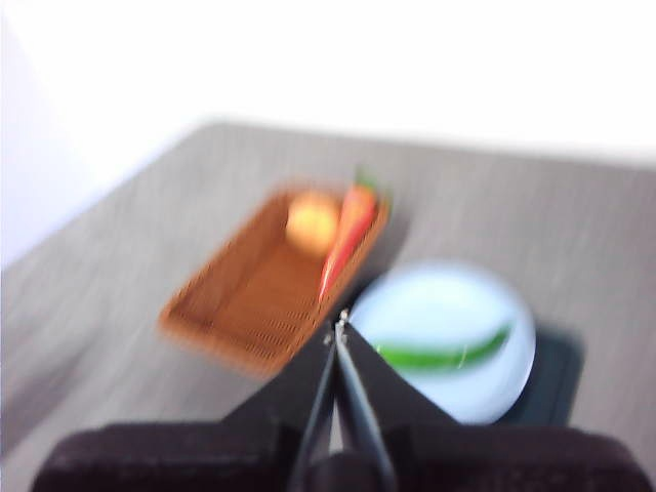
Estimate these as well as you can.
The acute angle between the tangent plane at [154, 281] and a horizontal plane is 0 deg.
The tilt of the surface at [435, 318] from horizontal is 2 deg.
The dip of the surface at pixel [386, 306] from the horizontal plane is 31 deg.
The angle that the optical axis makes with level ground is 42 deg.
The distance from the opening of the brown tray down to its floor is 5.7 centimeters.
